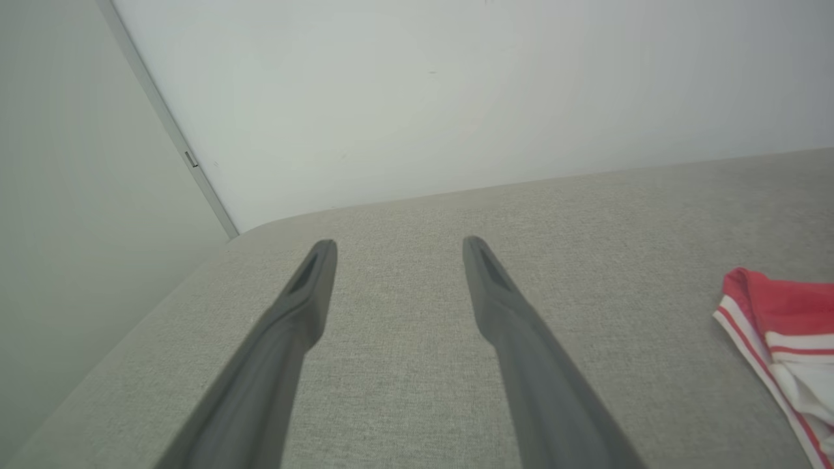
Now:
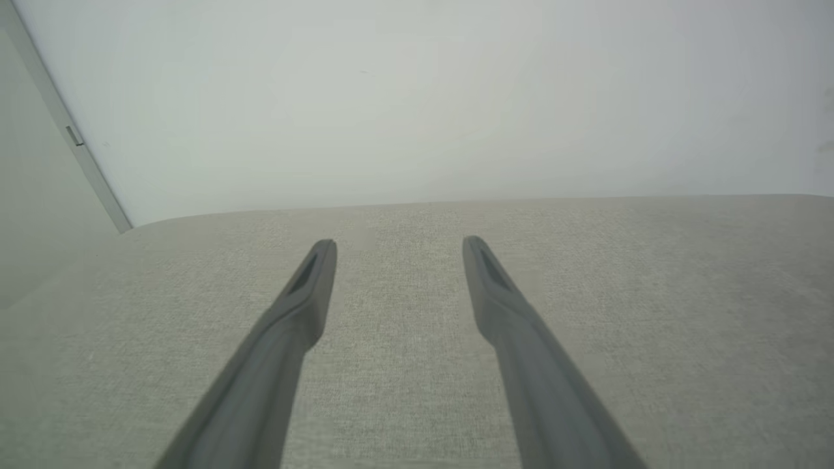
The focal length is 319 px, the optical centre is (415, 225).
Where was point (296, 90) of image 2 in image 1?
[371, 98]
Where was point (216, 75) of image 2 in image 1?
[303, 93]
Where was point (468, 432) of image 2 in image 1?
[579, 358]
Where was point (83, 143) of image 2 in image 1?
[197, 164]
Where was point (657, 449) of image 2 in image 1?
[760, 366]
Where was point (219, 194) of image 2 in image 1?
[309, 198]
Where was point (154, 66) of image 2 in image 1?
[252, 93]
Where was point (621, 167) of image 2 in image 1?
[700, 132]
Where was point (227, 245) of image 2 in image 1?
[335, 234]
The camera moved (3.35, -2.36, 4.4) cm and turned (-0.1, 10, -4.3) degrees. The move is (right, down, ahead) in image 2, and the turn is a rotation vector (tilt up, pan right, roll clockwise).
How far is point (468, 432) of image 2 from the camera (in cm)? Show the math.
Same point in image 1: (579, 358)
Lens distortion: small
With the camera's turn undone = (579, 358) rotated by (0.1, -10, 4.3) degrees = (504, 358)
Shift in y = 358 - 432 = -74 px
Pixels from centre = 358 - 225 = 133 px
Depth = (focal length * move down - pixels from centre * move ahead) / shift = (319 * (-2.36) - 133 * 4.4) / (-74) = (-752.84 - 585.2) / (-74) = -1338.04 / (-74) = 18.1 cm
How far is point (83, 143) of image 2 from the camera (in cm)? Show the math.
Same point in image 1: (197, 164)
Lens distortion: too large to triangulate
Estimated depth: about 58.9 cm
